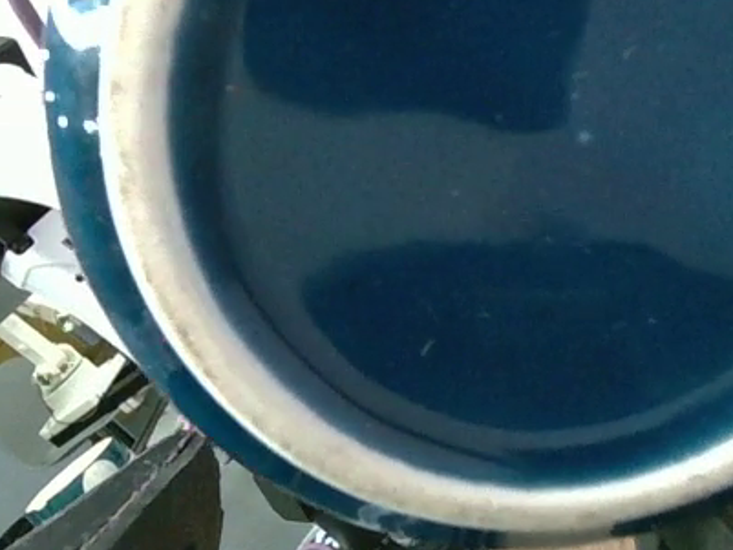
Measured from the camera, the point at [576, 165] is 6 centimeters away.
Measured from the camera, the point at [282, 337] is 6 centimeters away.
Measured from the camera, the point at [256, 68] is 6 centimeters away.
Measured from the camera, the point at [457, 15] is 5 centimeters away.
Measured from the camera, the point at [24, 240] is 45 centimeters away.
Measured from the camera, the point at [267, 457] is 7 centimeters away.
